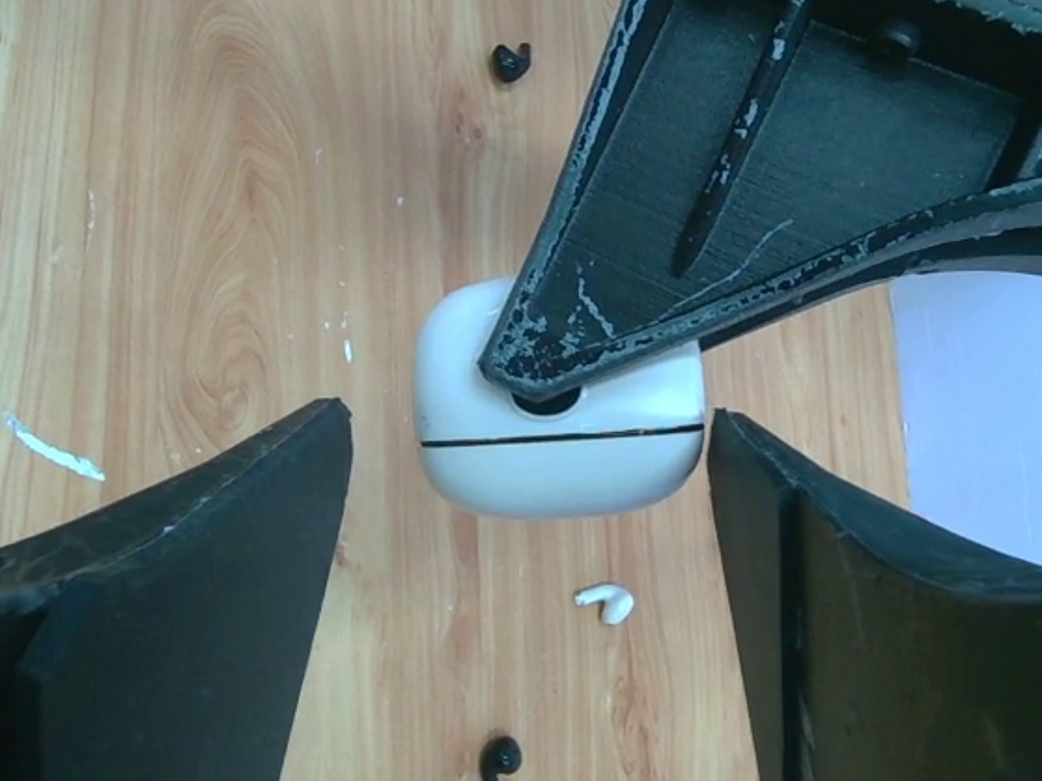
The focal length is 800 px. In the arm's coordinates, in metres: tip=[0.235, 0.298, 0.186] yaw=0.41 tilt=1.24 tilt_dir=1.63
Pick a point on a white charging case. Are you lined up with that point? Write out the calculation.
White charging case: pixel (596, 458)
Going straight down, the gripper lands at: (525, 425)
Gap right in the image ≈ 0.001 m
Gap up in the image ≈ -0.007 m
Image right, in the arm's axes = (cos(yaw), sin(yaw)) = (cos(0.41), sin(0.41)) = (0.917, 0.399)
Image up, in the arm's axes = (-sin(yaw), cos(yaw)) = (-0.399, 0.917)
Move = gap right × image right + gap up × image up = 0.001 × (0.917, 0.399) + (-0.007) × (-0.399, 0.917) = (0.004, -0.006) m
New position = tip + move = (0.235, 0.298) + (0.004, -0.006) = (0.239, 0.292) m
Length of the move = √(0.004² + (-0.006)²) = 0.007 m
Lined up (within 0.02 m)? 0.007 < 0.02, so yes
